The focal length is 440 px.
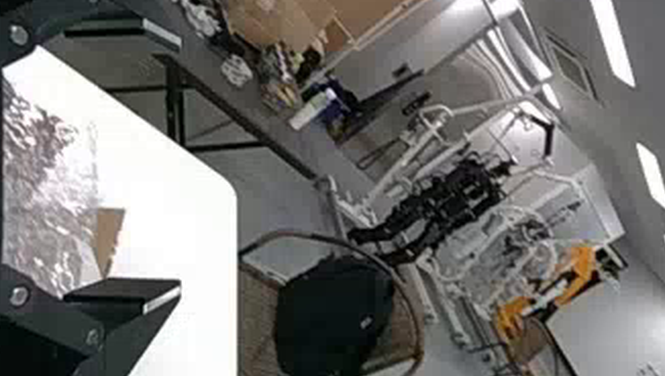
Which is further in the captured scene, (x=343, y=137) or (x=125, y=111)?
(x=343, y=137)

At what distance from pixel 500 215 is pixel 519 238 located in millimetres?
1109

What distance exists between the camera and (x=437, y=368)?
3.523m

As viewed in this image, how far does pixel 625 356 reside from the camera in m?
7.816

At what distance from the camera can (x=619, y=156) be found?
220.09 inches

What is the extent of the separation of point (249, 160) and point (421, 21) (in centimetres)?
360.8

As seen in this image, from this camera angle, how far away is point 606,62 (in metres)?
4.051

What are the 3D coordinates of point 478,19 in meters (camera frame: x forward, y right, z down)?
(5.396, 1.865, -2.156)

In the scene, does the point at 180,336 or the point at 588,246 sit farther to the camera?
the point at 588,246

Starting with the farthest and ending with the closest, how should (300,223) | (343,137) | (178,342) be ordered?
1. (343,137)
2. (300,223)
3. (178,342)

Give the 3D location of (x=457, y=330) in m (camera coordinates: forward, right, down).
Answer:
(4.246, 1.215, 1.364)

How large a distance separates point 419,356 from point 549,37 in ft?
16.370

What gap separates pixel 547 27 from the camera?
4906 mm

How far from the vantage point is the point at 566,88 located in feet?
18.798

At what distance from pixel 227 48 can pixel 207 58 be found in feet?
0.422

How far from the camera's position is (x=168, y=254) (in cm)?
66.1

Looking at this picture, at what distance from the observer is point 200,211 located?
775 millimetres
